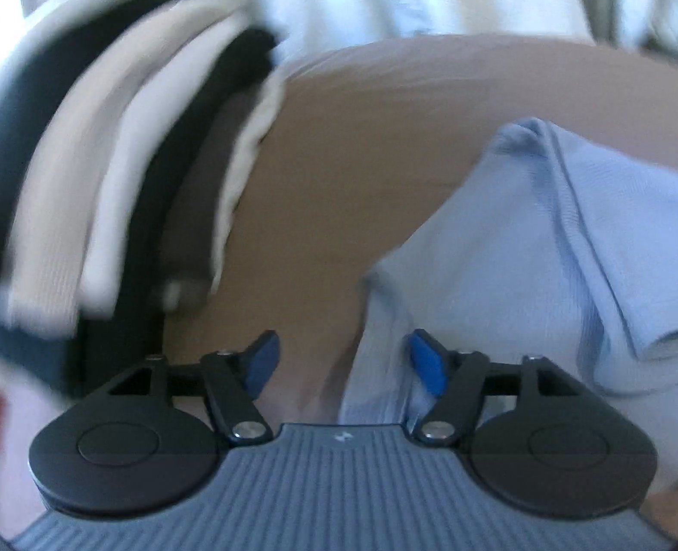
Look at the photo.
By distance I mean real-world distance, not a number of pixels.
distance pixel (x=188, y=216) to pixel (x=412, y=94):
25.0 centimetres.
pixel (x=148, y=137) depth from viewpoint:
17.7 centimetres.
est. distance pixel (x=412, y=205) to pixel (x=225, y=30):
25.1 centimetres.
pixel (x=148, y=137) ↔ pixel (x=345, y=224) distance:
15.5 centimetres.
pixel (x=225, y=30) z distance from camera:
23.2 centimetres.
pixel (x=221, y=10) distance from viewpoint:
22.2 centimetres.
